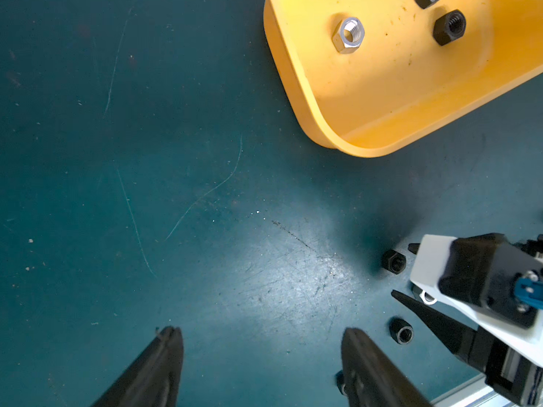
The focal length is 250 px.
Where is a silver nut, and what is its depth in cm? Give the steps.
Location: (348, 36)
Endpoints: (335, 29), (362, 41)
Size in the image = sqrt((362 - 335)**2 + (41 - 29)**2) = 30 px
Real size ~ 2.7 cm
Distance from the camera = focal length * real size / size in the image = 250 * 2.7 / 30 = 22.5 cm
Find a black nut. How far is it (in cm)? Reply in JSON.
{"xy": [448, 28], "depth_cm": 23.2}
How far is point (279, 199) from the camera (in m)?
0.235
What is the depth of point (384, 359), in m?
0.076
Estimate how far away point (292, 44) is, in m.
0.156
